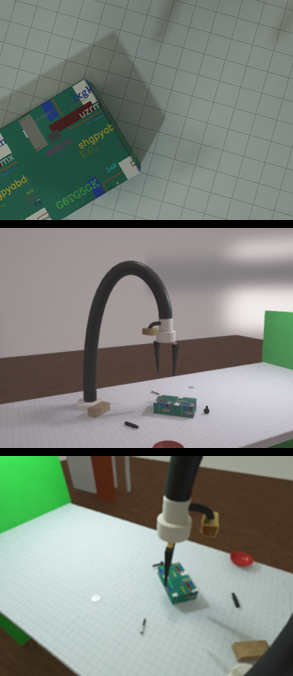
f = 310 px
Prompt: Which has the larger distance to the camera, the box at (48, 164) or the point at (41, 49)?
Response: the point at (41, 49)

Prompt: What is the depth value of the point at (88, 117)?
Response: approx. 21.8 centimeters

Prompt: How far from the camera would you say the point at (83, 96) is?
Response: approx. 21.8 centimeters

Prompt: the depth at the point at (99, 160)?
Response: approx. 21.8 centimeters

Prompt: How far off is the point at (216, 90) from whoever took this picture?
Response: approx. 25.8 centimeters

Prompt: camera to the point at (270, 149) distance pls
Response: approx. 25.7 centimeters

